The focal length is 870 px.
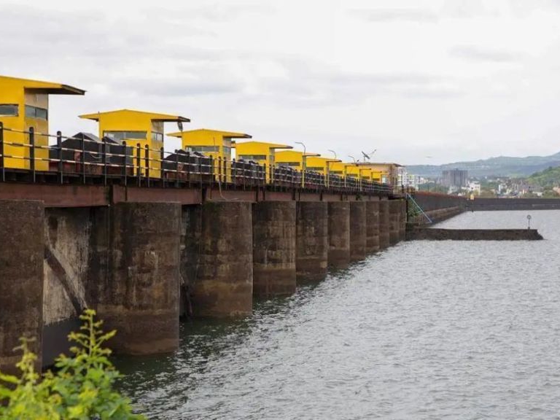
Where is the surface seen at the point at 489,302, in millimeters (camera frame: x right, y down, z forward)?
(11382, 5009, 47245)

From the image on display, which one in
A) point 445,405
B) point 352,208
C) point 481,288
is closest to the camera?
point 445,405

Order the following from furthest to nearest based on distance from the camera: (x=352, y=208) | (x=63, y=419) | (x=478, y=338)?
(x=352, y=208) → (x=478, y=338) → (x=63, y=419)

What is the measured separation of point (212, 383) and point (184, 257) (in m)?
11.3

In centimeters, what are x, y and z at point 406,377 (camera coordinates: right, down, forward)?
(399, 528, 2750)

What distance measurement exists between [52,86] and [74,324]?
24.3 feet

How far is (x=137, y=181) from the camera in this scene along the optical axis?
28884mm

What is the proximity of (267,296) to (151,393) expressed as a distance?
67.7 feet

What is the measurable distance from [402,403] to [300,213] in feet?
99.6

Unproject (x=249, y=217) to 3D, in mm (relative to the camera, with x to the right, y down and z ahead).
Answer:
(-1301, 322, 36747)

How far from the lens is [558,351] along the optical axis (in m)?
32.2

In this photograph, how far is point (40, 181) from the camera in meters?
22.1

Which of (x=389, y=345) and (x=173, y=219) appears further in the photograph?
(x=389, y=345)

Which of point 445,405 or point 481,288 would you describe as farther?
point 481,288

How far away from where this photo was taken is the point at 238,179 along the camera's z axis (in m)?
43.2

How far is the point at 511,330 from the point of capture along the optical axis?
37.1 metres

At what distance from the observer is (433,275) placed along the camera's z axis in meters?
61.1

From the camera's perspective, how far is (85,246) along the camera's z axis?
1079 inches

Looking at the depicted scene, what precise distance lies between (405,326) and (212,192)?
10248 mm

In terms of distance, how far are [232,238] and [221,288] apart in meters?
2.10

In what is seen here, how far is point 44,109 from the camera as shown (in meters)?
28.2

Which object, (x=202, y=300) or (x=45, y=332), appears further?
(x=202, y=300)

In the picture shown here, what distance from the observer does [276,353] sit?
99.2 ft
